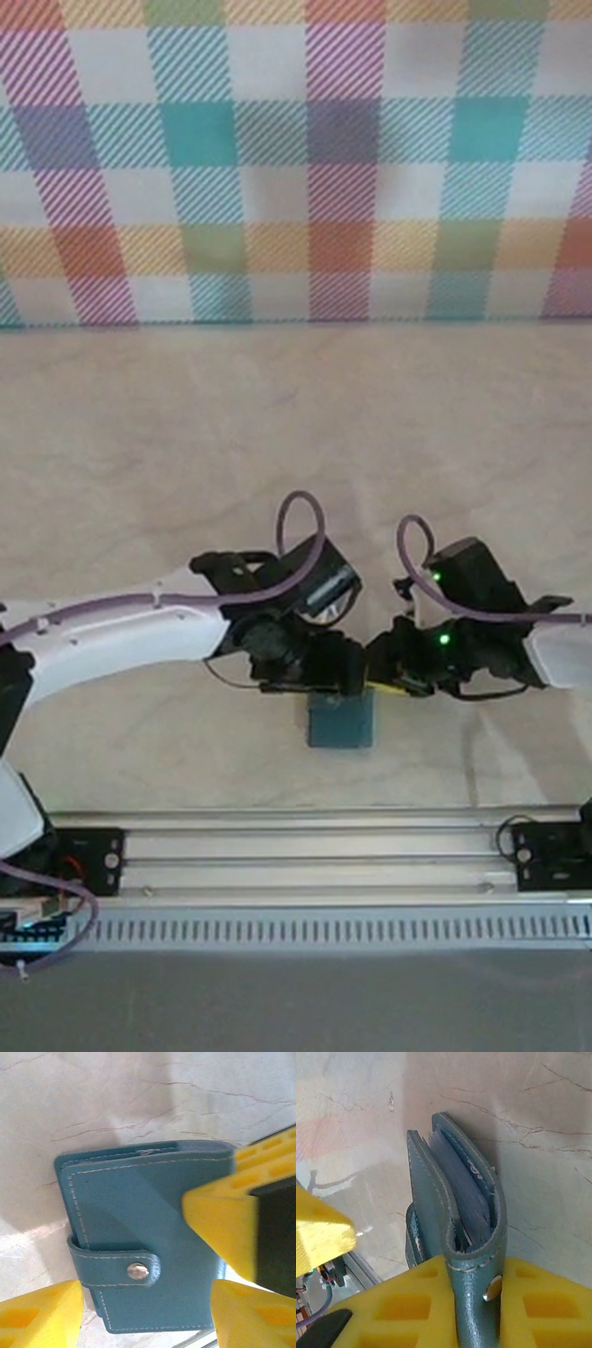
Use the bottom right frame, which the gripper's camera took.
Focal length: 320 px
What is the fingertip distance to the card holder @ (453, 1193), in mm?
25mm, roughly.

